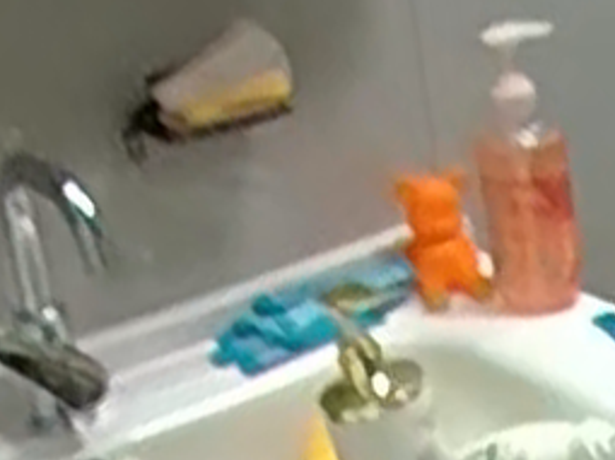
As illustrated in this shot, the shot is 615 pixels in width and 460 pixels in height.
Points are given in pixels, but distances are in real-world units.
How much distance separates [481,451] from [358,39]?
0.42m

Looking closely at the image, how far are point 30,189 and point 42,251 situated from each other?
0.390 feet

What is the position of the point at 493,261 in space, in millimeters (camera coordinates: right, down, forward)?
(153, 26, 1518)

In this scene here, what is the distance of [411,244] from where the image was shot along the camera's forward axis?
155.3 cm

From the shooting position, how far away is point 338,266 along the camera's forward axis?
62.02 inches

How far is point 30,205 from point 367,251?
1.131 ft

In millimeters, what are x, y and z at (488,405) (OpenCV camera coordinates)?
(140, 137, 1421)

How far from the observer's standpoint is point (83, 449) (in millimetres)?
1381

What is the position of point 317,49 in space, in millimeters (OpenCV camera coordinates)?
(9, -152, 1572)

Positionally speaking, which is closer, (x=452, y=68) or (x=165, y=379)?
(x=165, y=379)

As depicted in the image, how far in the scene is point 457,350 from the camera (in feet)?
4.79

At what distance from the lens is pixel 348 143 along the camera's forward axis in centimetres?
166.0

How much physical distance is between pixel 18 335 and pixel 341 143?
1.325ft

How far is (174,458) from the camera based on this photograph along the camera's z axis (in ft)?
4.72

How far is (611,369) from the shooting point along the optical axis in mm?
1438

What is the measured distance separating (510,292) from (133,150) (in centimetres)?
31.8

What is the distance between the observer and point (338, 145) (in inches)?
65.32

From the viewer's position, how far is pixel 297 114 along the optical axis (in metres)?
1.60

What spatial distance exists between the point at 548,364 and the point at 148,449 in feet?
1.05
